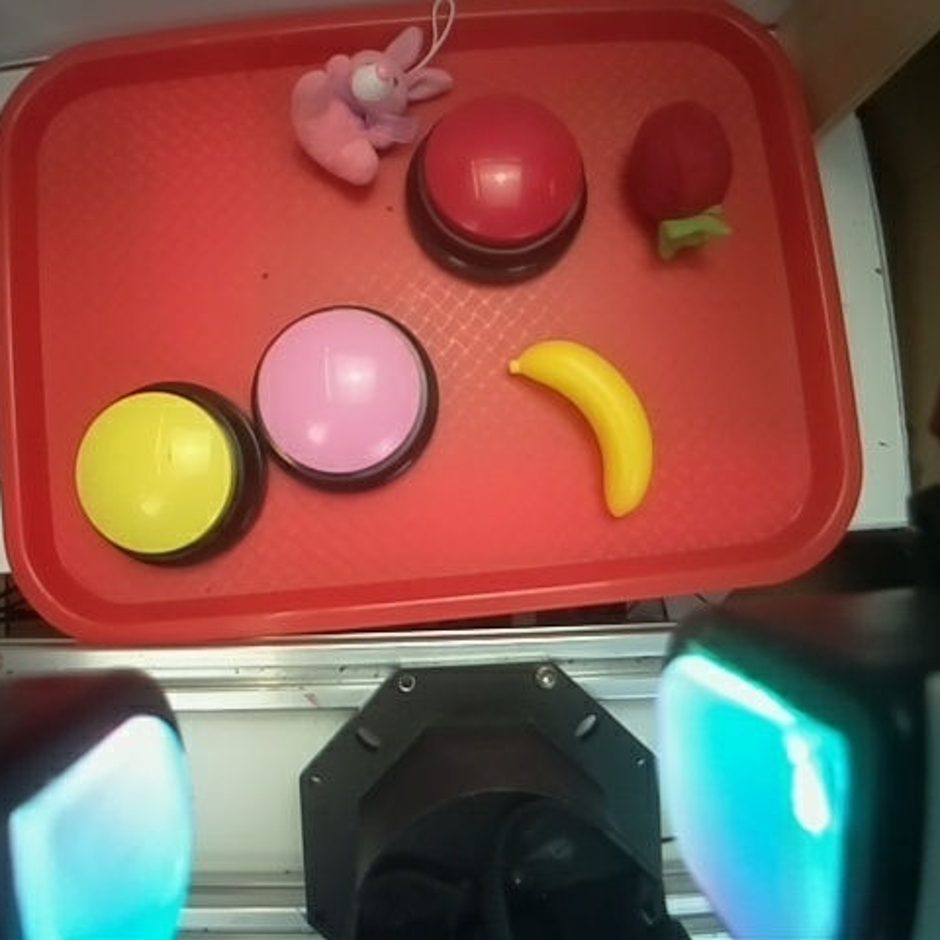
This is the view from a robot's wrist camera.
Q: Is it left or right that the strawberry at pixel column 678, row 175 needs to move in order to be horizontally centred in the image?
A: left
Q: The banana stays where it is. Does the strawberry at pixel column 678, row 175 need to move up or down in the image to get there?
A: down
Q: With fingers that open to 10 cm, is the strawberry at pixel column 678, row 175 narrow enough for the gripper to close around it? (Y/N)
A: Y
